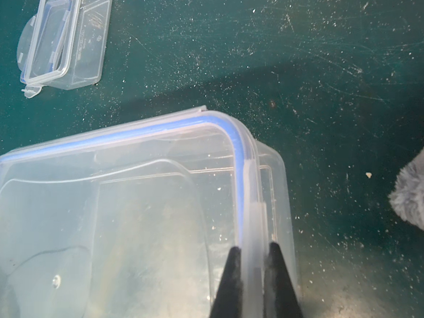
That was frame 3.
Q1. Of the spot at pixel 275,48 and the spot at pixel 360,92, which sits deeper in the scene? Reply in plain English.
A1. Of the spot at pixel 275,48 and the spot at pixel 360,92, the more remote from the camera is the spot at pixel 275,48.

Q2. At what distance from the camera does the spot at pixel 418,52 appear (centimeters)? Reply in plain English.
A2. The spot at pixel 418,52 appears at a camera distance of 13.3 cm.

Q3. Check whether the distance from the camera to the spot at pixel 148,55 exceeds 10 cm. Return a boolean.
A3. True

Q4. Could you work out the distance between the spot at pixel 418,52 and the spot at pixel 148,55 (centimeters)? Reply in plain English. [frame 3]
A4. The vector from the spot at pixel 418,52 to the spot at pixel 148,55 has a length of 24.7 cm.

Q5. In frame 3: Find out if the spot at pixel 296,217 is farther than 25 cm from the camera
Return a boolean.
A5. False

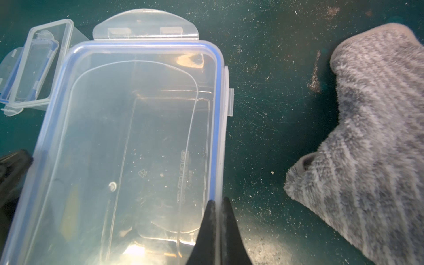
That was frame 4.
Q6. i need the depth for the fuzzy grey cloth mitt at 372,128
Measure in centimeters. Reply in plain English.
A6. The fuzzy grey cloth mitt at 372,128 has a depth from the camera of 11.8 cm.

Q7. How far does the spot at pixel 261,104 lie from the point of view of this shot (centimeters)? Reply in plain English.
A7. The spot at pixel 261,104 appears at a camera distance of 19.4 cm.

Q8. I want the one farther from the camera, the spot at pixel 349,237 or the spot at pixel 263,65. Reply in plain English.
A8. Between the spot at pixel 349,237 and the spot at pixel 263,65, the one lying at greater depth is the spot at pixel 263,65.

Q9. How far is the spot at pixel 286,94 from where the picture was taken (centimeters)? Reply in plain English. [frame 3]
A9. The depth of the spot at pixel 286,94 is 18.0 cm.

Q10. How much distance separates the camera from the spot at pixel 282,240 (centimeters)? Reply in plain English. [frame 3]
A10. The camera's distance to the spot at pixel 282,240 comes out to 16.9 cm.

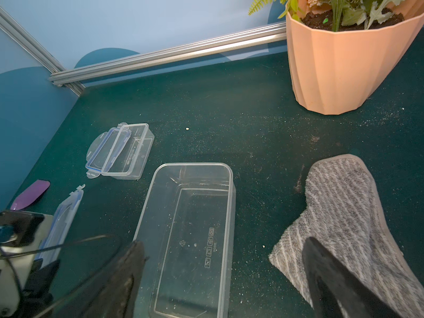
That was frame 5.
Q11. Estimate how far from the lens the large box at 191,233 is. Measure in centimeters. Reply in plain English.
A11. The large box at 191,233 sits 35.1 cm from the camera.

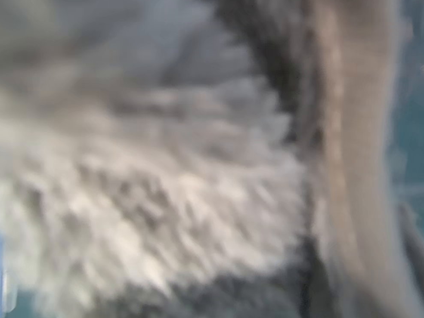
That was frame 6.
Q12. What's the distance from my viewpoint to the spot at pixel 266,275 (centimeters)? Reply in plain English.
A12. The spot at pixel 266,275 lies at roughly 8.4 cm from the camera.

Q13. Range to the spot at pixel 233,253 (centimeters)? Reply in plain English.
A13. From the lens, the spot at pixel 233,253 is about 8.3 cm away.

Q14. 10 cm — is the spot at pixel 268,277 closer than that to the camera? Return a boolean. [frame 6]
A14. True

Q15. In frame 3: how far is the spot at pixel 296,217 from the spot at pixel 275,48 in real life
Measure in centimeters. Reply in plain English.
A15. The distance from the spot at pixel 275,48 to the spot at pixel 296,217 is 12.3 cm.

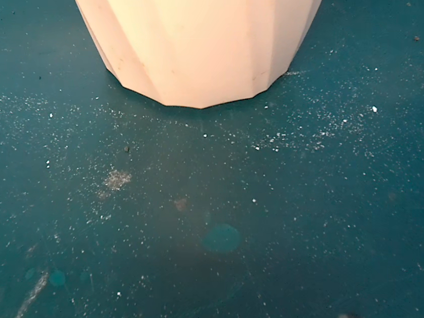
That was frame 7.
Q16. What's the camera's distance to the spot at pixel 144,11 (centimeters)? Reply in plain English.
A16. Seen from the camera, the spot at pixel 144,11 lies at a depth of 15.6 cm.

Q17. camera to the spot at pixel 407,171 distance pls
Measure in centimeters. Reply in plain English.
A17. The spot at pixel 407,171 is at a depth of 21.4 cm.

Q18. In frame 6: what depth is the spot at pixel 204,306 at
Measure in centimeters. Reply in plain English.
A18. The camera sees the spot at pixel 204,306 at a depth of 8.4 cm.

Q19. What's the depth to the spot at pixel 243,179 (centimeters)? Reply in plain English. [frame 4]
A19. The spot at pixel 243,179 appears at a camera distance of 17.9 cm.

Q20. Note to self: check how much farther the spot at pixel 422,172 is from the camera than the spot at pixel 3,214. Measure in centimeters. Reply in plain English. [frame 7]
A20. The spot at pixel 422,172 is farther from the camera than the spot at pixel 3,214 by 3.6 cm.

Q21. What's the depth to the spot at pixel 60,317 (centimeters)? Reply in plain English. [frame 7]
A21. From the lens, the spot at pixel 60,317 is about 15.2 cm away.

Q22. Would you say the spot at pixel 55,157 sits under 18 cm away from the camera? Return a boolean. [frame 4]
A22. True

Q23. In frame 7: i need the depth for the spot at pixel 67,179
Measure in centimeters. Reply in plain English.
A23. Relative to the camera, the spot at pixel 67,179 sits at a depth of 19.3 cm.

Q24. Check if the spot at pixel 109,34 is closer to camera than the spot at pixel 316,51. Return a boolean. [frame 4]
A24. True

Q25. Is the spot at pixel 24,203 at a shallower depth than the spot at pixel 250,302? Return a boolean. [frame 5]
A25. False

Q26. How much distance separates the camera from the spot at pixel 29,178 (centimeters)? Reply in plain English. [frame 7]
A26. From the look of it, the spot at pixel 29,178 is 19.2 cm from the camera.

